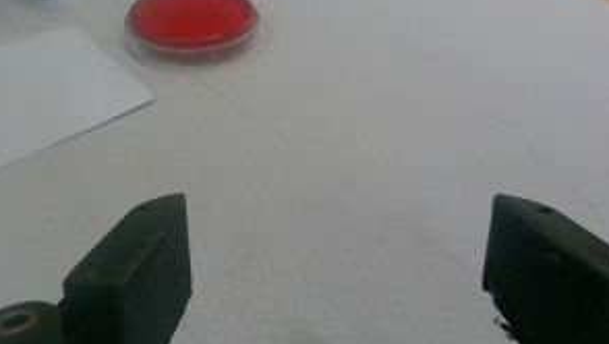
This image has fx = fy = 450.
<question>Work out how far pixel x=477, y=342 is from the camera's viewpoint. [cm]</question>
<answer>14.8 centimetres</answer>
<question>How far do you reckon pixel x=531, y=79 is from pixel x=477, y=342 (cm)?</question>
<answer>18.0 centimetres</answer>
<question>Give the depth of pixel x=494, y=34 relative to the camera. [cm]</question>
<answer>30.6 centimetres</answer>
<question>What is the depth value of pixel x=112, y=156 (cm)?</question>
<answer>20.5 centimetres</answer>
